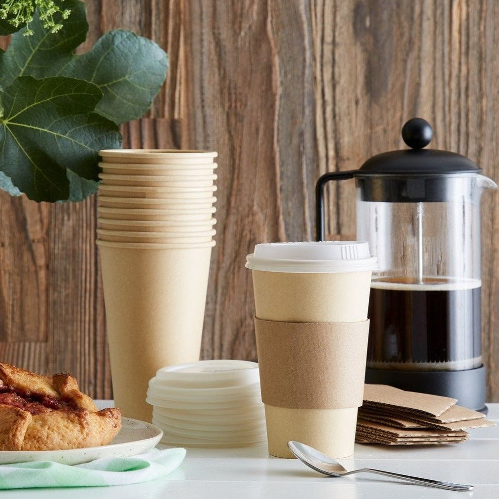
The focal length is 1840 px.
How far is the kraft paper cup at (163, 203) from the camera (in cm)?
133.8
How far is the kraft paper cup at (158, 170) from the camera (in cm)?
133.3
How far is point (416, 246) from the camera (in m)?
1.39
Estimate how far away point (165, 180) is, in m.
1.33
